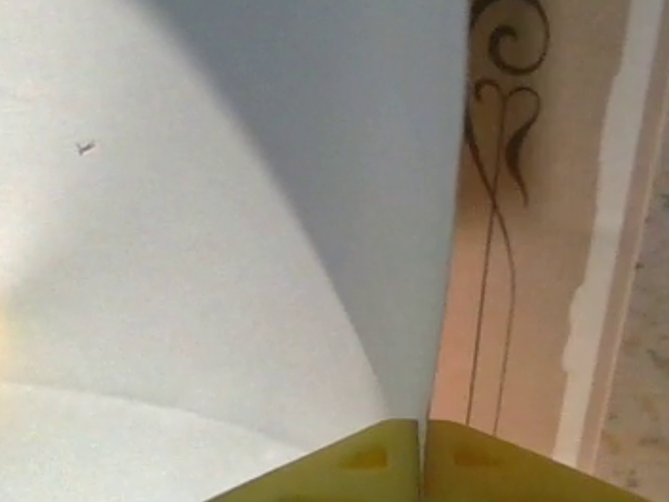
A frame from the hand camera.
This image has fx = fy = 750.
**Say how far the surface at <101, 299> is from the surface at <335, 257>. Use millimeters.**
43mm

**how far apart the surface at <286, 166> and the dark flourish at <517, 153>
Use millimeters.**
29mm

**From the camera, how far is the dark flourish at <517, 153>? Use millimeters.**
87mm

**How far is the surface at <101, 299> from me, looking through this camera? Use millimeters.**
120mm

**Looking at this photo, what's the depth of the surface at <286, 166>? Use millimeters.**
94mm

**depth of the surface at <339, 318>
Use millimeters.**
103mm

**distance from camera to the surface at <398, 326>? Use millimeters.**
100mm

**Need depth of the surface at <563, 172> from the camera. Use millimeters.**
84mm

